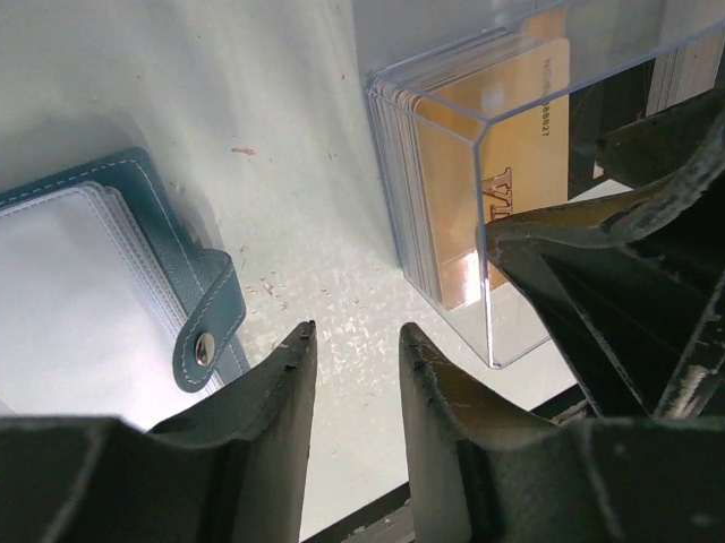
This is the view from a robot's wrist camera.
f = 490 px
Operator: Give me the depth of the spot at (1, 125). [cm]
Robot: Roughly 12.3 centimeters from the viewpoint.
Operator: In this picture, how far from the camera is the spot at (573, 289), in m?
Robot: It's about 0.123 meters away.
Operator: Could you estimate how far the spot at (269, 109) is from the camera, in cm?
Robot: About 15.2 centimeters from the camera.
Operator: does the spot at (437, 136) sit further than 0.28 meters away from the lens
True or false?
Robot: False.
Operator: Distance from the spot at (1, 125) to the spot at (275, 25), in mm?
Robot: I get 77 millimeters.
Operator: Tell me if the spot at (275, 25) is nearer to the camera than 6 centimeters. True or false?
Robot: False.
